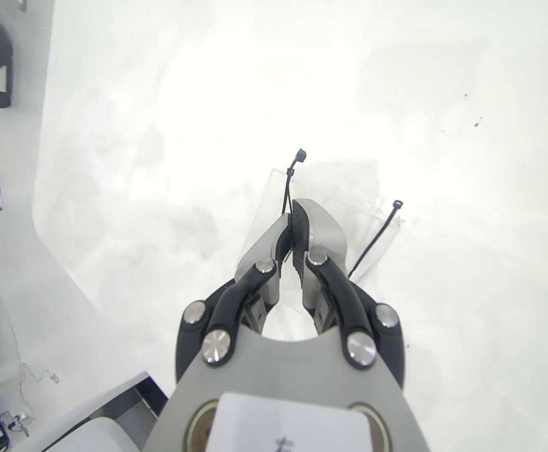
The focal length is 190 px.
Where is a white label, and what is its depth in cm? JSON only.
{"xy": [248, 423], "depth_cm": 4.6}
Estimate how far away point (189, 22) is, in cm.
19.8
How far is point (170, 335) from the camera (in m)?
0.27
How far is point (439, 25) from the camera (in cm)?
12.8
